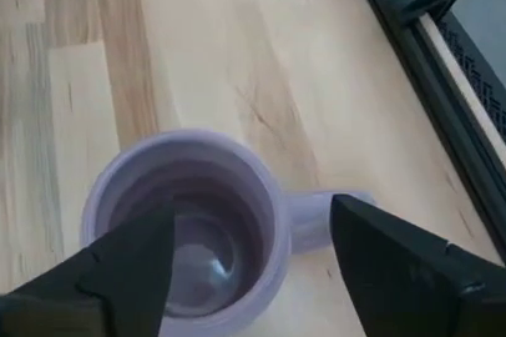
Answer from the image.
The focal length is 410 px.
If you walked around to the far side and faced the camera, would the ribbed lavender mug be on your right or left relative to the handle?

right

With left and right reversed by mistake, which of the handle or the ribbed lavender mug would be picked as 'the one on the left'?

the handle

